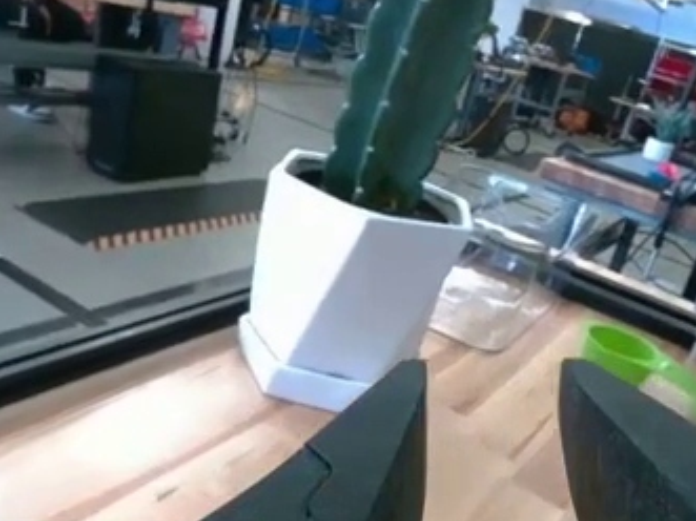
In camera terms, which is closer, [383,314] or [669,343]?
[383,314]

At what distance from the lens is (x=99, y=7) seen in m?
3.75

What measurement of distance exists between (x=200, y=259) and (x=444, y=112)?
8.858 ft

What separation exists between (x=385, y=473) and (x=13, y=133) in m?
4.54

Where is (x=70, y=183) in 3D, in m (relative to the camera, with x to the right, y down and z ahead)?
(-1.338, -0.374, 3.545)

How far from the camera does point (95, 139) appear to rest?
146.14 inches

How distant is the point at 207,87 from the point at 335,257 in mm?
3612

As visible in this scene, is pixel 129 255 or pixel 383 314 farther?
pixel 129 255

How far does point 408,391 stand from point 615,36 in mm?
5047

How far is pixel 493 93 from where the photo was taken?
4.87 m

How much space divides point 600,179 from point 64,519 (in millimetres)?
1779

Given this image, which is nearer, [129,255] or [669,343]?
[669,343]

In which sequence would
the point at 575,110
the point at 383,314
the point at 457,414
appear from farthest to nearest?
the point at 575,110
the point at 457,414
the point at 383,314

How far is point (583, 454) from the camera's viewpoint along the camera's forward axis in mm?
89

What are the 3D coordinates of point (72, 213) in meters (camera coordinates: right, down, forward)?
(-1.200, -0.207, 3.200)

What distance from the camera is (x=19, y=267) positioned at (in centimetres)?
261.0

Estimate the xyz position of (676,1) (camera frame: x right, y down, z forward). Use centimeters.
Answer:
(224.8, -178.7, 442.8)

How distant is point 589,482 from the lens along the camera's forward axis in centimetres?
8.6

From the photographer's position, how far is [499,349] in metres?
0.58

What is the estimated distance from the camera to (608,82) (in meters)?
4.58

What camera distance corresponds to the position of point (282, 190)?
0.42m

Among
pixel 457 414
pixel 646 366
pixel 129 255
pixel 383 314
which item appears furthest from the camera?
pixel 129 255

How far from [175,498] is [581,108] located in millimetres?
4809
